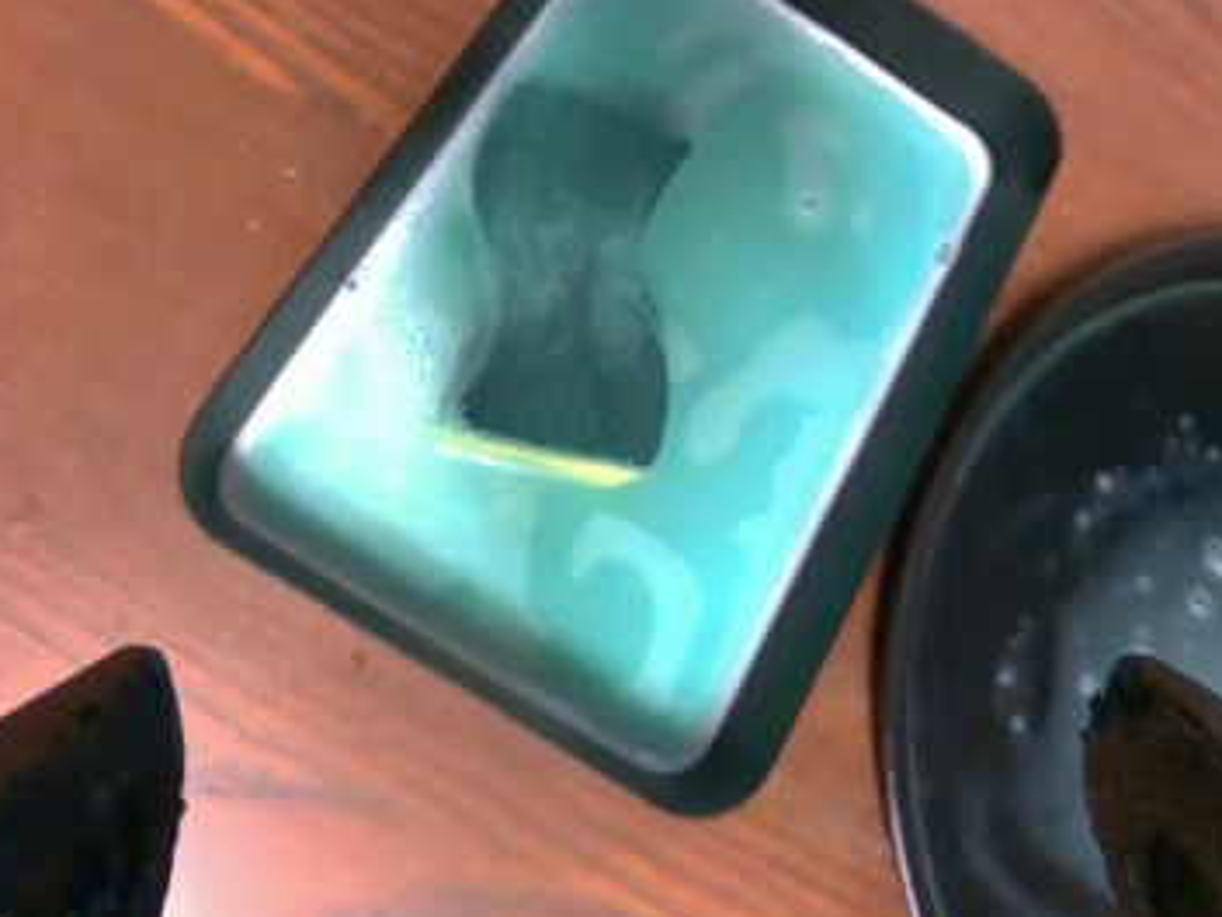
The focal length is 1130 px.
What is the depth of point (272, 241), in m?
0.350
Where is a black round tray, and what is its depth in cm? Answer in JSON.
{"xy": [977, 734], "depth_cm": 36.8}
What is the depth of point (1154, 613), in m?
0.395
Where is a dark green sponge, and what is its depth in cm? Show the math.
Location: (567, 276)
Endpoints: (544, 475), (594, 99)
Span in the image = sqrt((594 - 544)^2 + (475 - 99)^2) = 379 px
Actual span: about 11.6 cm
Depth = focal length * actual span / span in the image = 1130 * 11.6 / 379 = 34.6 cm
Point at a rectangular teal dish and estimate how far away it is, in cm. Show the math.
Location: (838, 144)
Endpoints: (390, 153), (916, 472)
Span in the image = sqrt((916 - 390)^2 + (472 - 153)^2) = 615 px
Actual span: about 20.1 cm
Depth = focal length * actual span / span in the image = 1130 * 20.1 / 615 = 36.9 cm
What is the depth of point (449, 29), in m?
0.381
